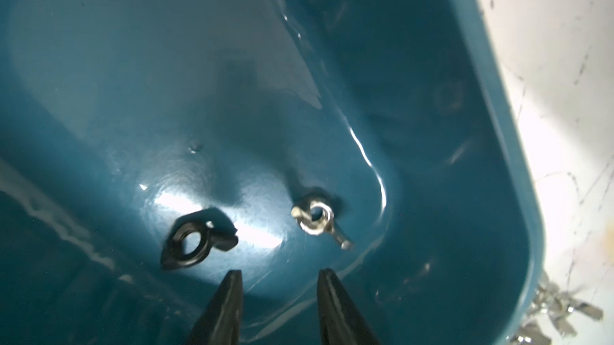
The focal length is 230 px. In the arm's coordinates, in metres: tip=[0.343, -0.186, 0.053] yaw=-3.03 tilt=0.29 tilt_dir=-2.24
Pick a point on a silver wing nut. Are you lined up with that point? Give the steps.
Silver wing nut: pixel (317, 219)
Going straight down, the gripper lands at: (267, 232)
Offset right in the picture ≈ 0.028 m
Offset up in the picture ≈ 0.006 m
Picture right, in the arm's axes = (cos(yaw), sin(yaw)) = (cos(-3.03), sin(-3.03)) = (-0.994, -0.111)
Picture up, in the arm's axes = (-sin(yaw), cos(yaw)) = (0.111, -0.994)
Move = offset right · picture right + offset up · picture up = 0.028 · (-0.994, -0.111) + 0.006 · (0.111, -0.994) = (-0.027, -0.009) m
Goal = tip + move = (0.343, -0.186) + (-0.027, -0.009) = (0.316, -0.195) m
Distance to move = √((-0.027)² + (-0.009)²) = 0.028 m
Lined up (within 0.02 m)? 0.028 ≥ 0.02, so no
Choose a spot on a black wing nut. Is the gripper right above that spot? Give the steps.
Black wing nut: pixel (194, 244)
Going straight down, the gripper lands at: (267, 232)
Offset right in the picture ≈ -0.038 m
Offset up in the picture ≈ -0.001 m
Picture right, in the arm's axes = (cos(yaw), sin(yaw)) = (cos(-3.03), sin(-3.03)) = (-0.994, -0.111)
Picture up, in the arm's axes = (-sin(yaw), cos(yaw)) = (0.111, -0.994)
Move = offset right · picture right + offset up · picture up = -0.038 · (-0.994, -0.111) + (-0.001) · (0.111, -0.994) = (0.038, 0.005) m
Goal = tip + move = (0.343, -0.186) + (0.038, 0.005) = (0.381, -0.181) m
Distance to move = √(0.038² + 0.005²) = 0.038 m
Lined up (within 0.02 m)? 0.038 ≥ 0.02, so no
